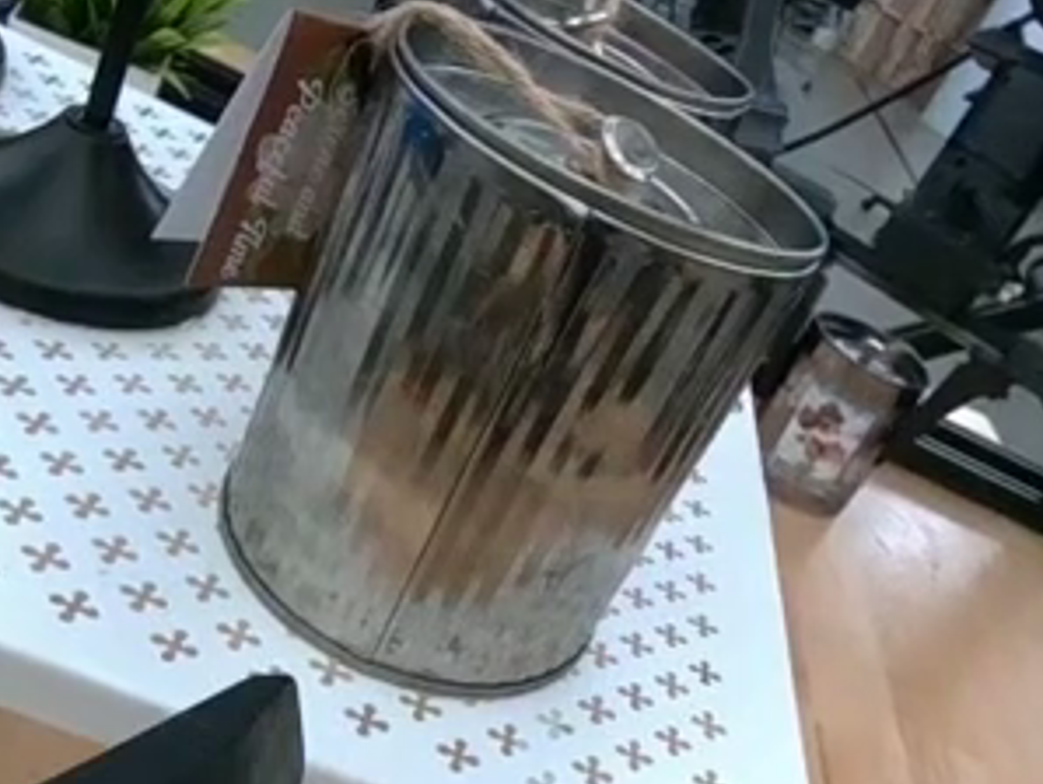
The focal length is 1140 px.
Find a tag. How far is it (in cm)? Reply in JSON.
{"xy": [257, 197], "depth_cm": 18.6}
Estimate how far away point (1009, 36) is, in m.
0.57
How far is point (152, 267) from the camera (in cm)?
24.0
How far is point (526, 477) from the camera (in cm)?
17.1
